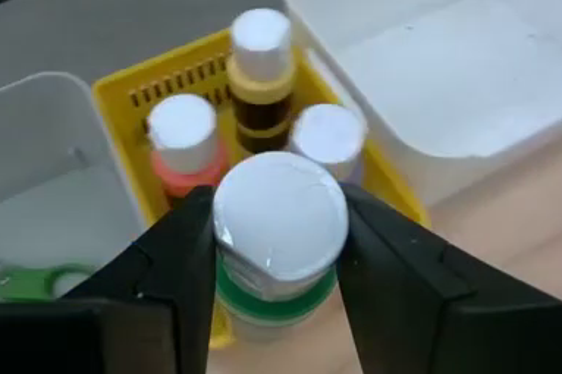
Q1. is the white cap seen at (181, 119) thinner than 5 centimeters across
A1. Yes.

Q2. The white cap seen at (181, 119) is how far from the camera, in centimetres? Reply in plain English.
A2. About 18.9 centimeters from the camera.

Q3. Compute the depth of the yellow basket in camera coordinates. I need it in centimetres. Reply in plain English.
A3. I'd say 28.0 centimeters.

